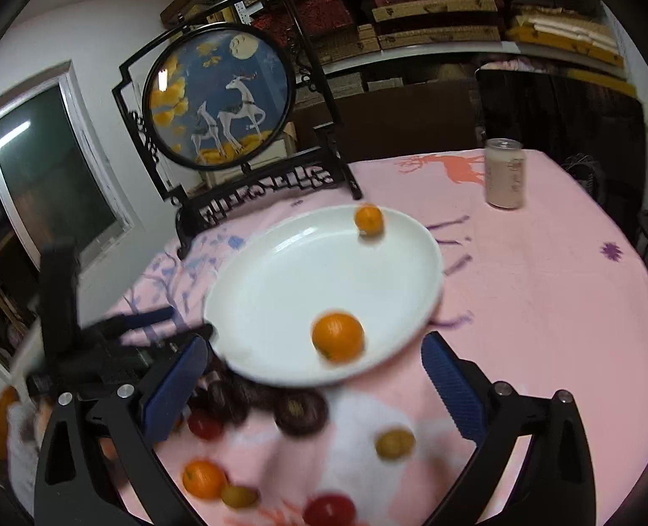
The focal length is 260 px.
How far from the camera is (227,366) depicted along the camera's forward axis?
0.196 m

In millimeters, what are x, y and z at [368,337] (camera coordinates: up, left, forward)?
(-64, -39, 216)

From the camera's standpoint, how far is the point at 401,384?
179 mm

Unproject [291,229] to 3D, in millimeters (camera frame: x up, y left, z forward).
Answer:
(47, 46, 365)

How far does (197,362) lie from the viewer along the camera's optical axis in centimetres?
9.5

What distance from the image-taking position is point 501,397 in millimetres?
58

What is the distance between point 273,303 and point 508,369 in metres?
0.245

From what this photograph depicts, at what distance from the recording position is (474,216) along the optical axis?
0.304 m

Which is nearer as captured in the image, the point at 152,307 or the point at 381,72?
the point at 152,307

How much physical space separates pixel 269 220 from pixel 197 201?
177 mm

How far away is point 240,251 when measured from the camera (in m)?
0.339

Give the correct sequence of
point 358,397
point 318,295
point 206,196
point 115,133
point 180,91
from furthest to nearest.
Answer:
point 115,133
point 206,196
point 180,91
point 318,295
point 358,397

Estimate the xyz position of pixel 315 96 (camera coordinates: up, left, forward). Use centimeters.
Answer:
(77.7, 3.5, 102.5)

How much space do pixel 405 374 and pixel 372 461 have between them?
74 millimetres

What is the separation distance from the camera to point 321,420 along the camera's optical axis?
0.531ft

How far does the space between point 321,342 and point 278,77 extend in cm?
44.7

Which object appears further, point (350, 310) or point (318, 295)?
point (318, 295)

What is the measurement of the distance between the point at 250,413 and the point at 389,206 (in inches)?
13.39

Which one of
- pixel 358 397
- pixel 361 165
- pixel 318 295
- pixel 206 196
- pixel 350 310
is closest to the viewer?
pixel 358 397

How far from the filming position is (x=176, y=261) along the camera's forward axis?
49.1 centimetres

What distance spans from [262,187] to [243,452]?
0.459 m

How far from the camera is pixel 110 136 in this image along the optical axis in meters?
0.871

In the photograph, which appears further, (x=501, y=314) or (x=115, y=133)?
(x=115, y=133)
